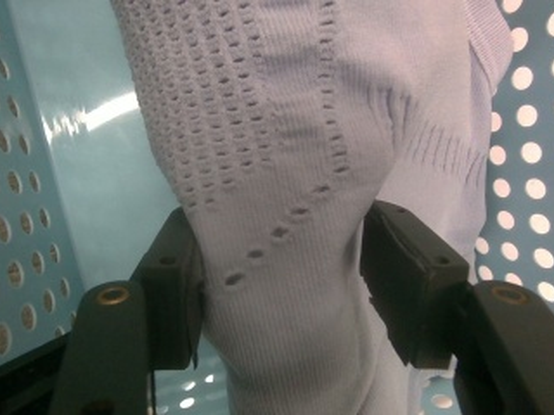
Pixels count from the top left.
**Next: point (395, 303) or point (21, 83), which is closer to the camera?
A. point (21, 83)
B. point (395, 303)**
B

**Estimate the camera's range to point (108, 239).
A. 0.171 meters
B. 0.809 meters
C. 0.372 meters**
A

**Tell me how far into the scene point (506, 127) sits, measured from the camera.
A. 0.248 meters
B. 0.110 meters
C. 0.165 meters
D. 0.372 meters**
C

**Tell me how far into the scene point (63, 82) sits, measured from the camera.
A. 0.160 meters
B. 0.283 meters**
A

**depth from camera for point (66, 163)
A. 0.078 meters
B. 0.163 meters
C. 0.340 meters**
B

